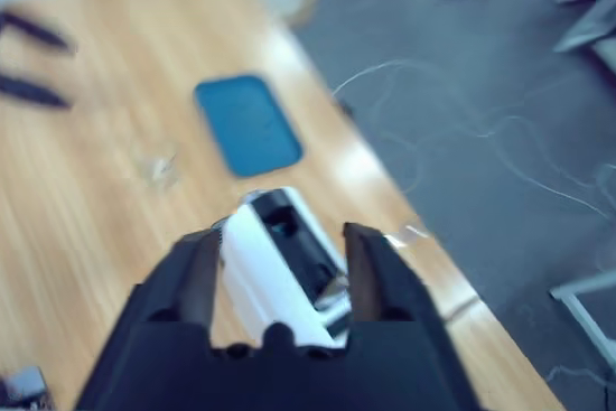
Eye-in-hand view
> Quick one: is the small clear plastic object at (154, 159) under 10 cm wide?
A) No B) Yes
B)
